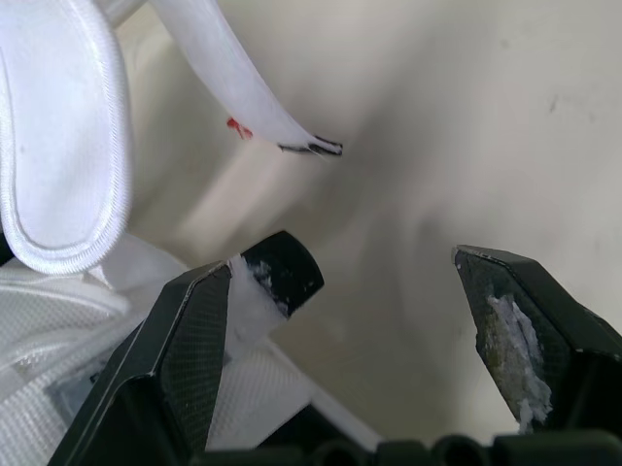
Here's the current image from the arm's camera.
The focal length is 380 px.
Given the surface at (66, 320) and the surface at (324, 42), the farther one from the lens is the surface at (324, 42).
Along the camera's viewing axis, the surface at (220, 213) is 15.1cm out.
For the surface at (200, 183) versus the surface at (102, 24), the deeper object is the surface at (200, 183).
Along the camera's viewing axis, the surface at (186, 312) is 7.2cm out.
